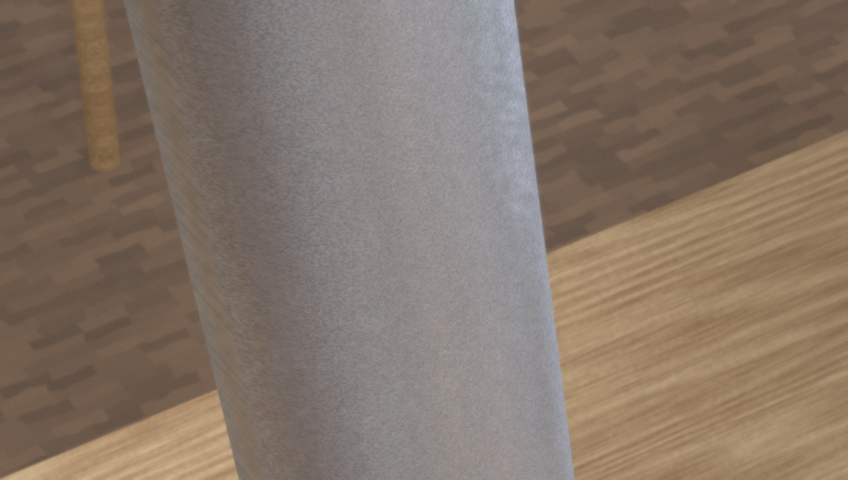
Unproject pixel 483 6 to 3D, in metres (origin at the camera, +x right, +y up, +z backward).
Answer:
(0.012, 0.048, -0.632)

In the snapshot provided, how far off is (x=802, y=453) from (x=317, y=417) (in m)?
0.653

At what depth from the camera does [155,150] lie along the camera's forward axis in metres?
2.831

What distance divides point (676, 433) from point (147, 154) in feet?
5.103

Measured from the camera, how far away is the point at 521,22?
2.968 meters

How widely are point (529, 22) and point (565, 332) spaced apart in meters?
1.616

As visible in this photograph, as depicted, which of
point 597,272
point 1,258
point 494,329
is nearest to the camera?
point 494,329

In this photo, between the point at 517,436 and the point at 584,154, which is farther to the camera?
the point at 584,154

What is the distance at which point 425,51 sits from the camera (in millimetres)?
623

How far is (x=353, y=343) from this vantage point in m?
0.671

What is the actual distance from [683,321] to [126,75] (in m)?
1.602

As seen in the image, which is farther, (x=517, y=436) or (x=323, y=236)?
(x=517, y=436)

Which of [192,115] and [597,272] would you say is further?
[597,272]

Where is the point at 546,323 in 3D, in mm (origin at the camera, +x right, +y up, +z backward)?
(29, -19, -712)

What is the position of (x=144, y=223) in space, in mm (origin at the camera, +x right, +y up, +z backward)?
(-252, 15, -2753)

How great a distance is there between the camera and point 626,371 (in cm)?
135.3

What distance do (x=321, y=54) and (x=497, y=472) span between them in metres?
0.140

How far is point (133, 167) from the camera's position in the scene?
9.228ft

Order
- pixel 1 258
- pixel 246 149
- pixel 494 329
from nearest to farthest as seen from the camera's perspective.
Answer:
pixel 246 149 < pixel 494 329 < pixel 1 258

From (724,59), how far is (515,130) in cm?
227.4

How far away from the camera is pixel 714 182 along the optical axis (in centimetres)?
278.3

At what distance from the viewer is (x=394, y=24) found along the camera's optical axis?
24.19 inches

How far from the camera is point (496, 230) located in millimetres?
670
